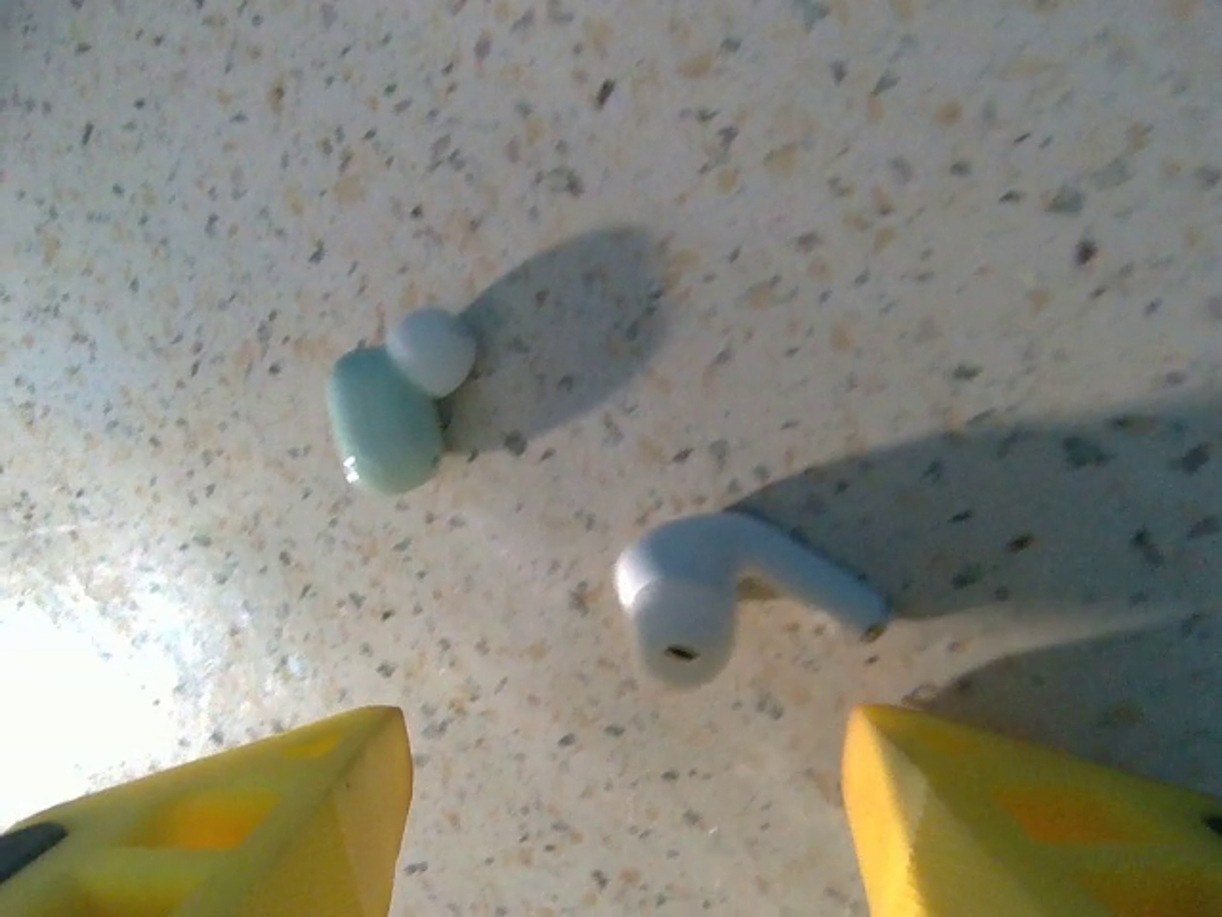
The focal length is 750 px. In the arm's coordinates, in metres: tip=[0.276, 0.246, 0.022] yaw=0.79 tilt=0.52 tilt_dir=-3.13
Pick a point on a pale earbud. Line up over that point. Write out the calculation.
Pale earbud: pixel (676, 577)
Spot straight below the gripper: (658, 704)
Offset right in the image ≈ 0.006 m
Offset up in the image ≈ 0.021 m
Image right, in the arm's axes = (cos(yaw), sin(yaw)) = (cos(0.79), sin(0.79)) = (0.704, 0.710)
Image up, in the arm's axes = (-sin(yaw), cos(yaw)) = (-0.710, 0.704)
Move = offset right · image right + offset up · image up = 0.006 · (0.704, 0.710) + 0.021 · (-0.710, 0.704) = (-0.011, 0.019) m
Goal = tip + move = (0.276, 0.246) + (-0.011, 0.019) = (0.265, 0.265) m
Length of the move = √((-0.011)² + 0.019²) = 0.022 m
Lined up to begin with (within 0.02 m)? 0.022 ≥ 0.02, so no
